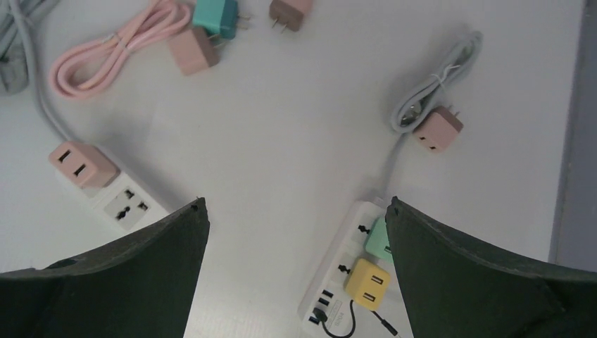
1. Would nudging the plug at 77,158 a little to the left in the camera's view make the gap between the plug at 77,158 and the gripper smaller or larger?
larger
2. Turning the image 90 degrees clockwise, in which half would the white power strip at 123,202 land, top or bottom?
top
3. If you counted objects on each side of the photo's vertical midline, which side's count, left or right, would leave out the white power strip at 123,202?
right
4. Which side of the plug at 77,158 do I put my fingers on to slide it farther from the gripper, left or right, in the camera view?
right
